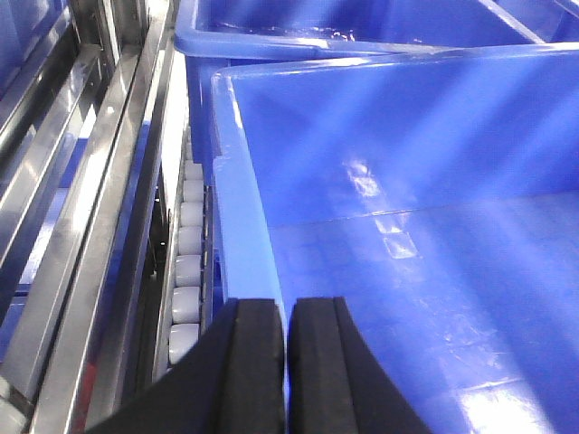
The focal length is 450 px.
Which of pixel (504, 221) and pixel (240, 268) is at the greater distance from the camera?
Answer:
Pixel (504, 221).
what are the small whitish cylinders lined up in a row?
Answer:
They look like small rollers on a roller track.
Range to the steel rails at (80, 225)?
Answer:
~420 mm.
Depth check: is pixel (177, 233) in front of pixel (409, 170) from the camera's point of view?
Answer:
No.
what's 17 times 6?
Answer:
102.
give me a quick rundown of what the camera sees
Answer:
The camera looks down into an empty-looking blue plastic bin, with part of another blue bin behind it. Metal rails and a row of small pale rollers run along the left side. Two dark gripper fingers poke in at the bottom.
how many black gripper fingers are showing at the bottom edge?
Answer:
Two.
